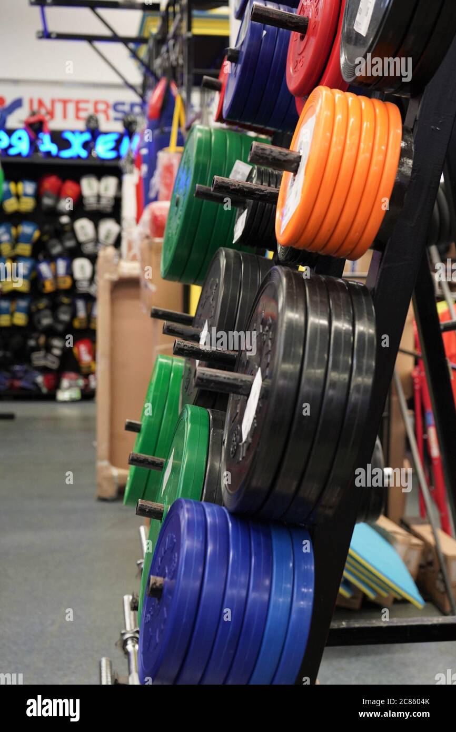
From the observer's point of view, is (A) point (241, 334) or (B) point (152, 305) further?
(B) point (152, 305)

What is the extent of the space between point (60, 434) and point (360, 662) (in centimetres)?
436

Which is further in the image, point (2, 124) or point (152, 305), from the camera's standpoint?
point (2, 124)

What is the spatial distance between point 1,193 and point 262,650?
584 cm

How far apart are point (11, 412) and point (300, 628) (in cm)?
653

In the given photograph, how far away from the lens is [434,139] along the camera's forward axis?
1187 mm

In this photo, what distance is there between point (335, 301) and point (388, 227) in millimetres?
159

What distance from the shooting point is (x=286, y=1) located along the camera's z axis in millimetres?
1825

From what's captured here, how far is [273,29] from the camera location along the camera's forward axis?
1690mm

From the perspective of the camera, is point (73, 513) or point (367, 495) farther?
point (73, 513)

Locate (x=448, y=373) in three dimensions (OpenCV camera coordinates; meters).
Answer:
(0.53, 0.02, 1.68)

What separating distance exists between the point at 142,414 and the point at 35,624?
1.03m

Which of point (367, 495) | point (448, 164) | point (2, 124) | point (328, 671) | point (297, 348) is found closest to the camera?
point (297, 348)

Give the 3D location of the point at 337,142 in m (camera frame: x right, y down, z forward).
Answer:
(0.18, -0.36, 1.12)

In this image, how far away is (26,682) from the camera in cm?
214

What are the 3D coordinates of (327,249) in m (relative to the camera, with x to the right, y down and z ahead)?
(0.17, -0.20, 1.20)

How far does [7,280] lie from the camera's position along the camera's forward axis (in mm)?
8320

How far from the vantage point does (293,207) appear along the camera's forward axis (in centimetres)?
120

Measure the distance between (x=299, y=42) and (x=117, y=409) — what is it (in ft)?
9.80

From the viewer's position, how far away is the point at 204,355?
58.3 inches

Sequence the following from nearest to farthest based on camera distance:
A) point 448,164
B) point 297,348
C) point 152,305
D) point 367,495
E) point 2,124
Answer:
point 297,348
point 448,164
point 367,495
point 152,305
point 2,124

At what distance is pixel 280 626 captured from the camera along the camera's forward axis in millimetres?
1161

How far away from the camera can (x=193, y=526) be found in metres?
1.22
